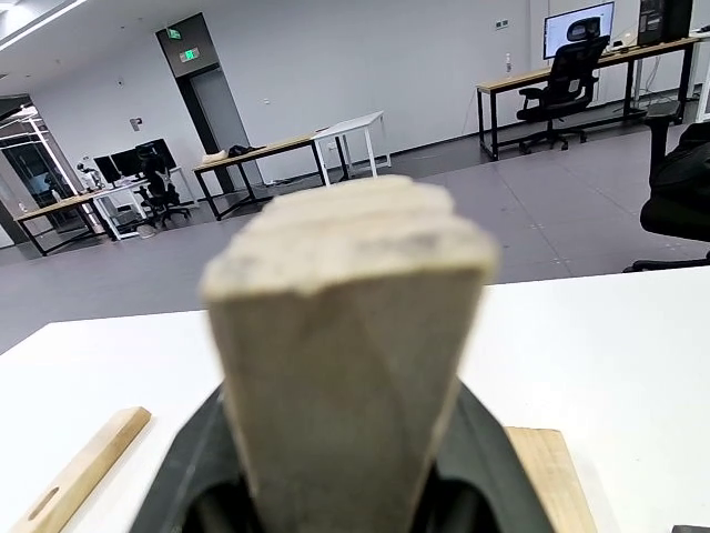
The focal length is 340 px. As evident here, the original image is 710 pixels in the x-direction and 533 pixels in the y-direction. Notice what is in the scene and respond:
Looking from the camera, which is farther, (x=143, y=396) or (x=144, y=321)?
(x=144, y=321)

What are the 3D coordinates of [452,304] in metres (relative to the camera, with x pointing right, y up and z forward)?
(0.014, -0.001, 0.045)

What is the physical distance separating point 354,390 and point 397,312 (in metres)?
0.014

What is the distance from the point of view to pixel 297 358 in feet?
0.154

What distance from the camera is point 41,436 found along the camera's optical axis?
39.6 centimetres

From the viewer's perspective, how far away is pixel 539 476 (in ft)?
0.621

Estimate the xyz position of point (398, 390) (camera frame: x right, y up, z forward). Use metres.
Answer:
(0.007, -0.014, 0.051)

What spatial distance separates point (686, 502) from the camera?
0.608 ft

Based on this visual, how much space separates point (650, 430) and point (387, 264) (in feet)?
0.927

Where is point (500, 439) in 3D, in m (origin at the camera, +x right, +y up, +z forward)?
(0.028, -0.027, 0.063)

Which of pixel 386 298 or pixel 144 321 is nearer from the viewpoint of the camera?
pixel 386 298

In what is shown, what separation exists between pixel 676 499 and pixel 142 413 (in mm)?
441

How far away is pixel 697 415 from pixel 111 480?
0.472 meters

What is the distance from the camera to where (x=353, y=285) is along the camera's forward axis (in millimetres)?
43

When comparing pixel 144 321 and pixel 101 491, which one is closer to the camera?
pixel 101 491

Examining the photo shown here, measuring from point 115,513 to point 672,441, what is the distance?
16.55 inches

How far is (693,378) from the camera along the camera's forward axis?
0.797ft

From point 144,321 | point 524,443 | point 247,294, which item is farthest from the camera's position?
point 144,321

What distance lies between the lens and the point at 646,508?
0.190 meters

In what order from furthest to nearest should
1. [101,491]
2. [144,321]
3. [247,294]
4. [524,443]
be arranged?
[144,321], [101,491], [524,443], [247,294]

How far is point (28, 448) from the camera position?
386 millimetres

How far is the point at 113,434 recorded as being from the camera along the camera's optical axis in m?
0.337
